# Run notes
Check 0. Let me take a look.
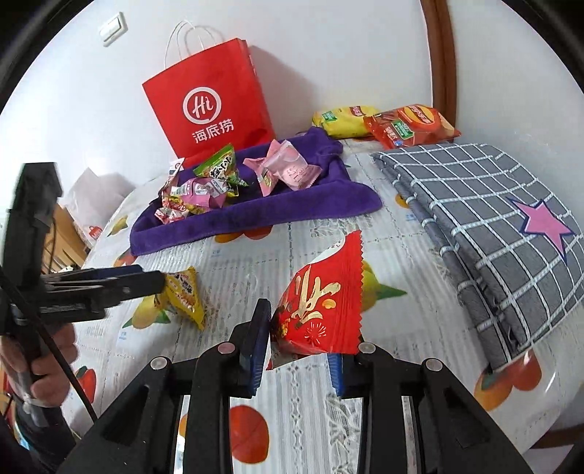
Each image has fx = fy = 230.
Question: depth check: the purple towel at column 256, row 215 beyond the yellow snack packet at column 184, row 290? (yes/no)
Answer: Yes

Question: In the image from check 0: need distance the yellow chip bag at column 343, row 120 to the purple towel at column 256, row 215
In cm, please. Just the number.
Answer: 30.3

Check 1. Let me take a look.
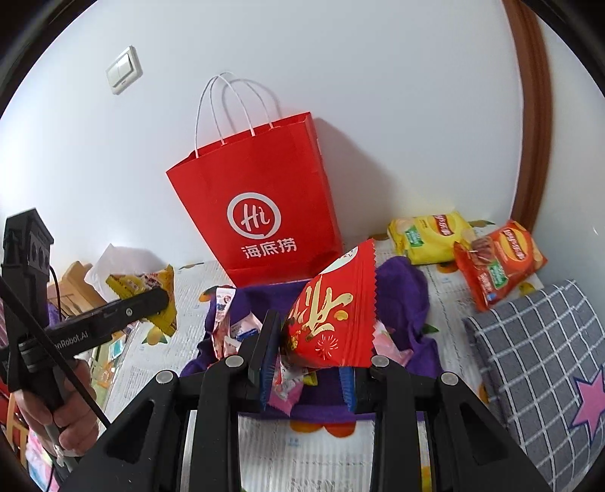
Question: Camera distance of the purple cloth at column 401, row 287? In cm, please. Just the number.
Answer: 33.3

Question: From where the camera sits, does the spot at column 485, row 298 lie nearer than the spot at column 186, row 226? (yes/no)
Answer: Yes

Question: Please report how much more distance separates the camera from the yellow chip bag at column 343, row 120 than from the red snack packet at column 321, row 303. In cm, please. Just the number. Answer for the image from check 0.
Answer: 33.3

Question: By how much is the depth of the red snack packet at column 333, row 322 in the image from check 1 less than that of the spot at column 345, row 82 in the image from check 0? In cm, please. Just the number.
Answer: 36.0

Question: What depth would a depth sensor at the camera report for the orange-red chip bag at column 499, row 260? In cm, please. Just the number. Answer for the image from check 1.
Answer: 27.8

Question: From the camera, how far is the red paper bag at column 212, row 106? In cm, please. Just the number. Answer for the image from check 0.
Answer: 36.7

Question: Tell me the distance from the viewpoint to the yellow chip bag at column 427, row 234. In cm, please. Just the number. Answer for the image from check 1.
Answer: 37.3

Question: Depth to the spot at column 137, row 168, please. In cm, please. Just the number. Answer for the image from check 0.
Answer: 55.7

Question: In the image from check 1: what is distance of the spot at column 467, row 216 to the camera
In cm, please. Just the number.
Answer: 44.5

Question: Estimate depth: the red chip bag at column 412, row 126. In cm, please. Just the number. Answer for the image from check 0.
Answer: 33.3

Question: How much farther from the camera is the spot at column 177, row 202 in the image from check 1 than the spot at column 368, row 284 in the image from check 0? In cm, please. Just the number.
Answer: 26.4

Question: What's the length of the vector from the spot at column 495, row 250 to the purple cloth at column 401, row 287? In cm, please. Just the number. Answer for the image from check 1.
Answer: 17.6

